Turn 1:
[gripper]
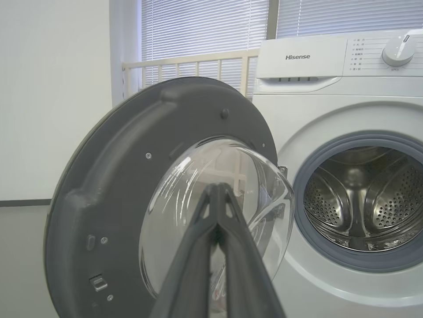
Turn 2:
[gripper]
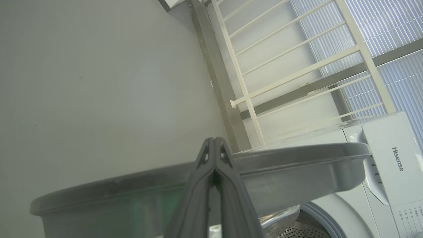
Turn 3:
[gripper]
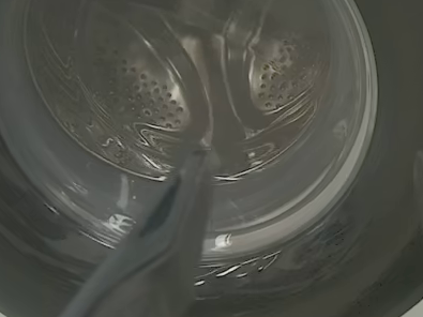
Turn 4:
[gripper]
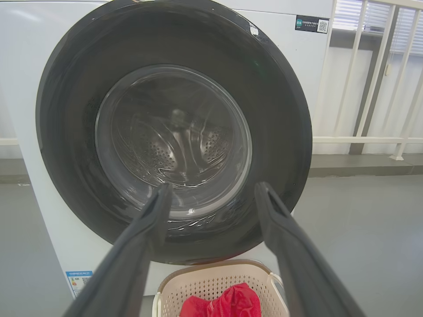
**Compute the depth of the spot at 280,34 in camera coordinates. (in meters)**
0.375 m

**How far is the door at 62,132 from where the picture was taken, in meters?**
0.367 m

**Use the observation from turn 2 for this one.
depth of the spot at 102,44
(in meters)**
0.682 m

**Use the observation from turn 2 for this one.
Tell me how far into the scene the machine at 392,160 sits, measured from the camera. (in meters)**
0.340 m

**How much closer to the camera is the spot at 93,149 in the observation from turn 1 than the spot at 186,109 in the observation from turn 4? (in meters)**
0.212 m

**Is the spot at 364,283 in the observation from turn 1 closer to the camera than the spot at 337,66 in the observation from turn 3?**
No

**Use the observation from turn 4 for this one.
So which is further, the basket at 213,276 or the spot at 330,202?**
The spot at 330,202

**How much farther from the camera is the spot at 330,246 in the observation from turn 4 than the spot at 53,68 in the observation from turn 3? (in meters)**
0.321 m

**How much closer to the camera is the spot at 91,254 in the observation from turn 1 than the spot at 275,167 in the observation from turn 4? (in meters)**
0.180 m

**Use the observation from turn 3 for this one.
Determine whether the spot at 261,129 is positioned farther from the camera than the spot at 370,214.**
Yes

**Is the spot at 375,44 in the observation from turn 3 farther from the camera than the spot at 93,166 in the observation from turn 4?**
No

